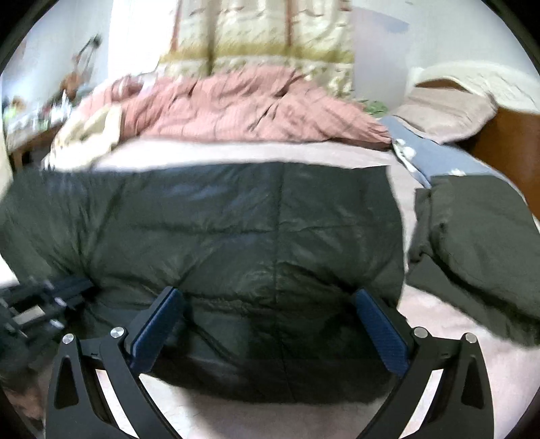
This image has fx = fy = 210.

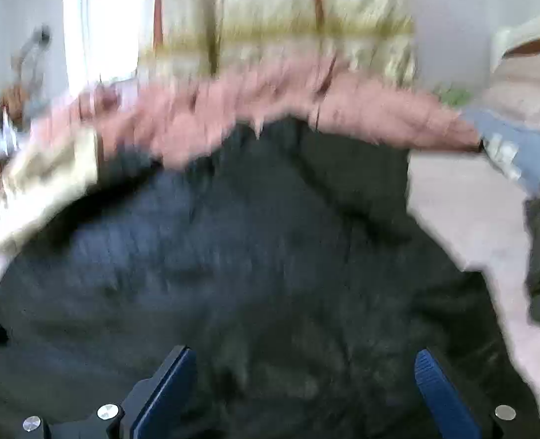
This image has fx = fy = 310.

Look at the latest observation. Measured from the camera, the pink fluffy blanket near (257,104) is 29.0 inches away.
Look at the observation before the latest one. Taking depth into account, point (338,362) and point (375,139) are 22.1 inches apart.
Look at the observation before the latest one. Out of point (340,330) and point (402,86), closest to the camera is point (340,330).
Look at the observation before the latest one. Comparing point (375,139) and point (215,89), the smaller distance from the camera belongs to point (375,139).
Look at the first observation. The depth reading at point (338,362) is 3.3 inches.
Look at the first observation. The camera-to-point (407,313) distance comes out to 5.8 inches.
